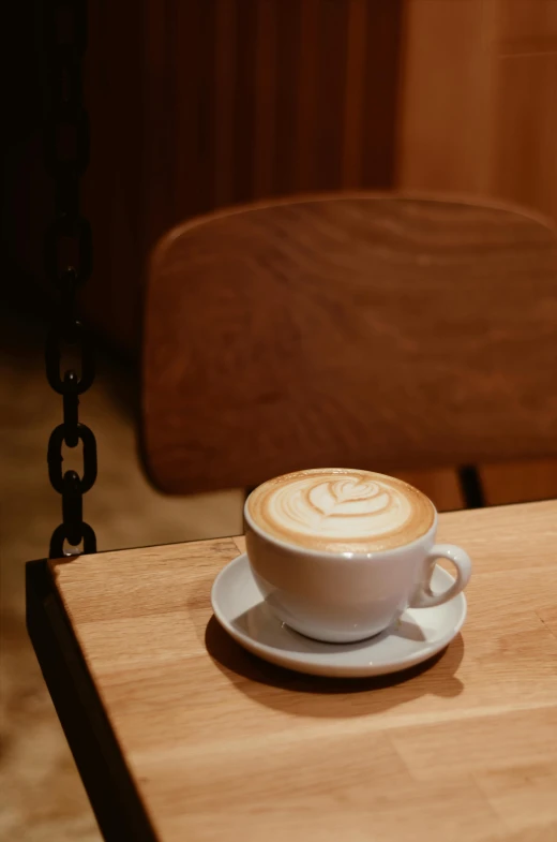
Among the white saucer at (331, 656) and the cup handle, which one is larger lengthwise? The white saucer.
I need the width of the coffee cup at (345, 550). 0.098 m.
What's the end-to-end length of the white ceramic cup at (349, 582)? 0.119 m.
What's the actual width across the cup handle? 0.027 m.
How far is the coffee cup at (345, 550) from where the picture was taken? 0.865 m.
